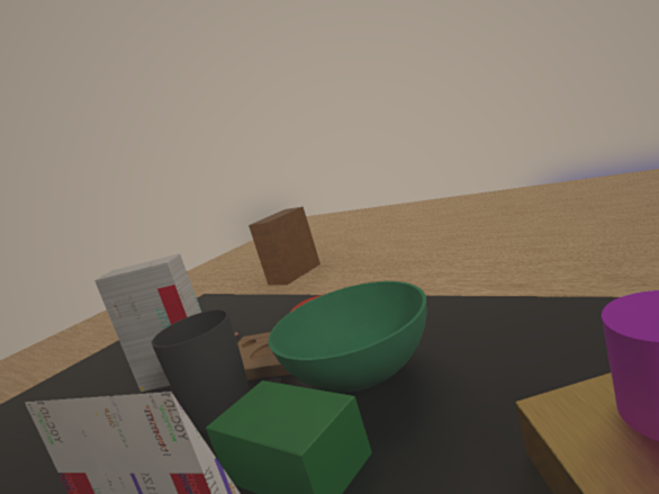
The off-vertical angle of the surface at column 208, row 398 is 5 degrees.
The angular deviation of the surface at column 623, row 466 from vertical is 90 degrees.
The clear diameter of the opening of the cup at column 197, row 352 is 61 mm.
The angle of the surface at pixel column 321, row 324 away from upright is 28 degrees.
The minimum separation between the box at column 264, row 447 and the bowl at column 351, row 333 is 18 mm.
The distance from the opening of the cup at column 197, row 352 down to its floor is 73 mm.
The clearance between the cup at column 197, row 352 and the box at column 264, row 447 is 49 mm.
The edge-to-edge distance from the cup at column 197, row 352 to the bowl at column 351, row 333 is 29 mm.
